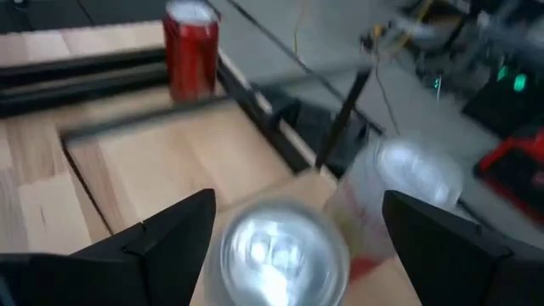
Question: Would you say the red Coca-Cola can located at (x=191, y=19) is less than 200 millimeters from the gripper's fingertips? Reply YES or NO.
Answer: NO

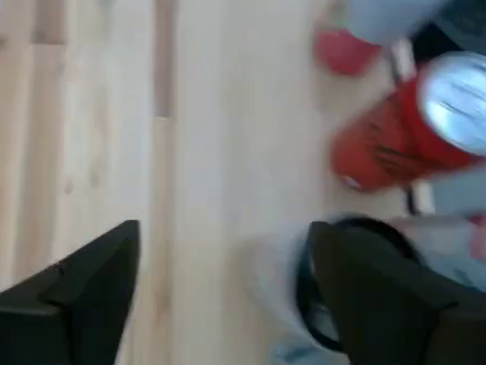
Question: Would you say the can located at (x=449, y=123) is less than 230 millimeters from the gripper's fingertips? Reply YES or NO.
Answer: YES

